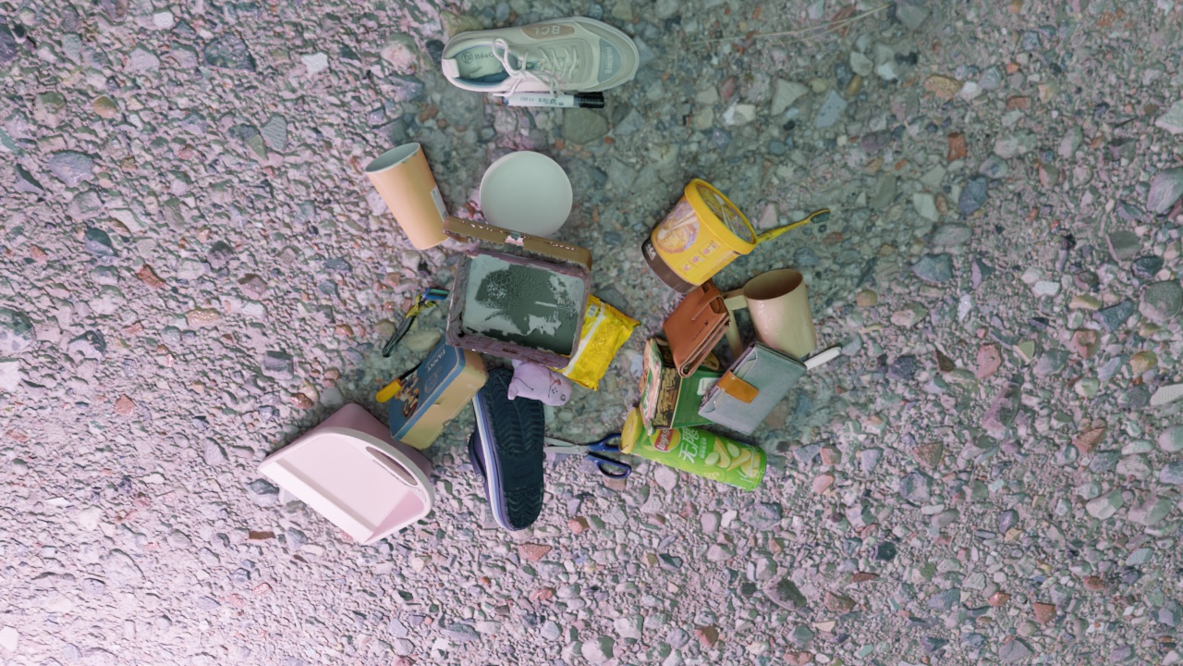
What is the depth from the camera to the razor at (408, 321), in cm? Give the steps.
Opposite edges: (446, 289), (382, 355)
Real size across the line of sight ≈ 13.1 cm
Size in the image = √((446 - 382)² + (355 - 289)²) = 92 px
Focal length ≈ 850 px
Depth = focal length · real size / size in the image = 850 · 13.1 / 92 = 121.0 cm
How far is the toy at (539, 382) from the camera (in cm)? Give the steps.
Opposite edges: (511, 379), (571, 389)
Real size across the line of sight ≈ 8.9 cm
Size in the image = √((571 - 511)² + (389 - 379)²) = 61 px
Depth = focal length · real size / size in the image = 850 · 8.9 / 61 = 124.0 cm
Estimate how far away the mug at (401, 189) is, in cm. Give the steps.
Opposite edges: (387, 150), (435, 246)
Real size across the line of sight ≈ 13.9 cm
Size in the image = √((435 - 387)² + (246 - 150)²) = 107 px
Depth = focal length · real size / size in the image = 850 · 13.9 / 107 = 110.4 cm
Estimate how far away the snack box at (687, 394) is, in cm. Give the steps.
Opposite edges: (649, 338), (649, 433)
Real size across the line of sight ≈ 13.6 cm
Size in the image = 433 - 338 = 95 px
Depth = focal length · real size / size in the image = 850 · 13.6 / 95 = 121.7 cm
